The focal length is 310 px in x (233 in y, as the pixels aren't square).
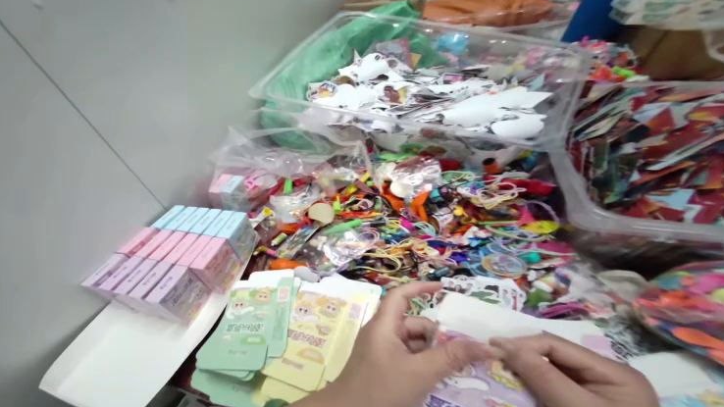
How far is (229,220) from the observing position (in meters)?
0.424

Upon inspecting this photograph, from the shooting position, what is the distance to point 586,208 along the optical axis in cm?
40.2

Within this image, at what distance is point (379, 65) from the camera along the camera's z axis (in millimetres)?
616

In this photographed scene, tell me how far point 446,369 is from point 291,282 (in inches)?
8.36

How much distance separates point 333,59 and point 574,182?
501 mm

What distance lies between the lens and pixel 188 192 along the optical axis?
0.499m

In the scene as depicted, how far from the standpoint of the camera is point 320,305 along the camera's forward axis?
0.355 meters

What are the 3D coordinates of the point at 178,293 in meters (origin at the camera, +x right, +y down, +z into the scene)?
(-0.224, 0.147, 0.334)

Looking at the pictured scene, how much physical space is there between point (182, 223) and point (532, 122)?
1.759ft

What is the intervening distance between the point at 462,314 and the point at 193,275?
0.305 metres

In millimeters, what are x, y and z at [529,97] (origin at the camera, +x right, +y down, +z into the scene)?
(240, -213, 544)

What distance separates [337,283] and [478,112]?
39.3 centimetres

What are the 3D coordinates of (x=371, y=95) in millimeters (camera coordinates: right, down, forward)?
(10, -264, 592)

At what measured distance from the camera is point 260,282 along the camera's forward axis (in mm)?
383

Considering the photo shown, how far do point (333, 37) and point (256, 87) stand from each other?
226mm

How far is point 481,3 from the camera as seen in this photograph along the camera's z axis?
139.5 cm

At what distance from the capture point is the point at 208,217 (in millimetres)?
428

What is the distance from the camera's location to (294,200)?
557 mm
